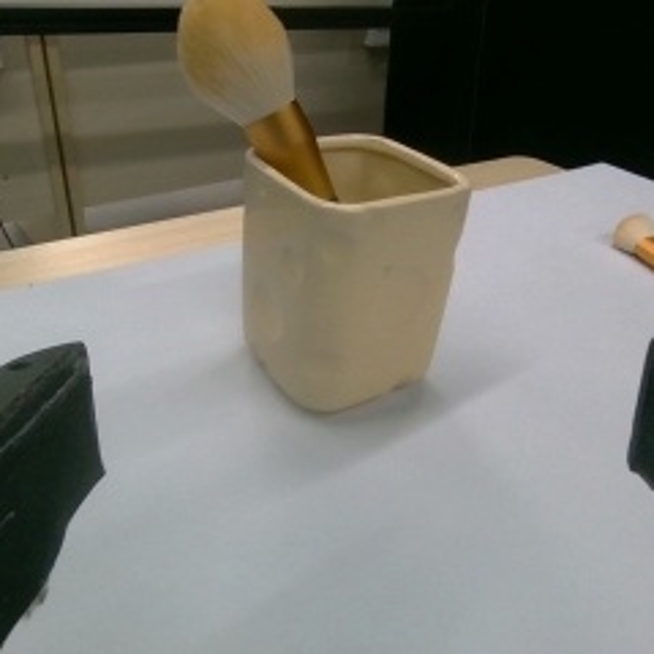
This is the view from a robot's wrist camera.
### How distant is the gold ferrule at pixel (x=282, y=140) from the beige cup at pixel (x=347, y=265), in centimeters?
The distance is about 6.3 cm.

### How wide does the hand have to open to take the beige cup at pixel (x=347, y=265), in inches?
Approximately 3.8 in.

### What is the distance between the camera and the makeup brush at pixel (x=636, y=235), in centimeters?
Its depth is about 45.3 cm.

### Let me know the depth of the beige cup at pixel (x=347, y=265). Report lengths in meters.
It's 0.234 m away.

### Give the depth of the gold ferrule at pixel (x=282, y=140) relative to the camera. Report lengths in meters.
It's 0.250 m away.

